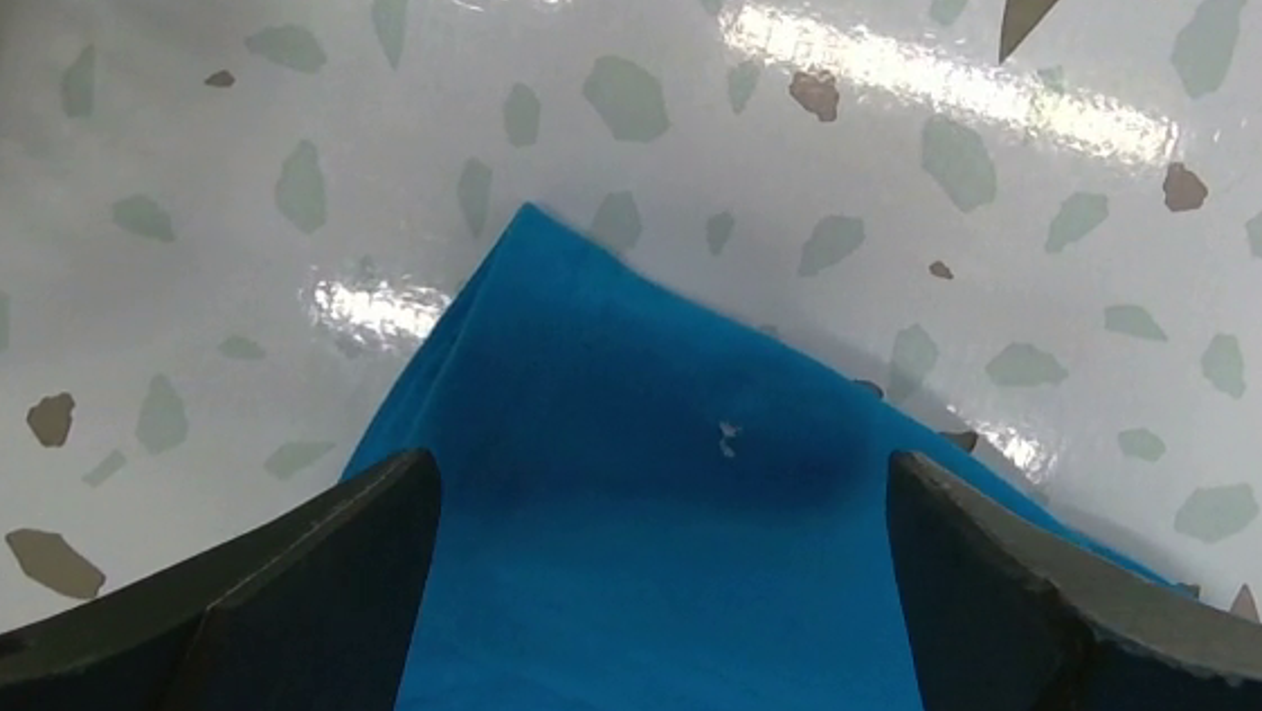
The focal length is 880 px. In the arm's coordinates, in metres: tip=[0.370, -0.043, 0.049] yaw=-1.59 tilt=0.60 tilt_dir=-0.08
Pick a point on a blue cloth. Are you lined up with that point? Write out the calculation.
Blue cloth: at (660, 667)
Spot straight below the gripper: (659, 408)
Error right in the image ≈ -0.001 m
Error up in the image ≈ -0.061 m
Image right, in the arm's axes = (cos(yaw), sin(yaw)) = (cos(-1.59), sin(-1.59)) = (-0.019, -1.000)
Image up, in the arm's axes = (-sin(yaw), cos(yaw)) = (1.000, -0.019)
Move = error right × image right + error up × image up = -0.001 × (-0.019, -1.000) + (-0.061) × (1.000, -0.019) = (-0.061, 0.002) m
New position = tip + move = (0.370, -0.043) + (-0.061, 0.002) = (0.309, -0.041) m
Distance to move = √((-0.061)² + 0.002²) = 0.061 m
Lined up (within 0.02 m)? 0.061 ≥ 0.02, so no
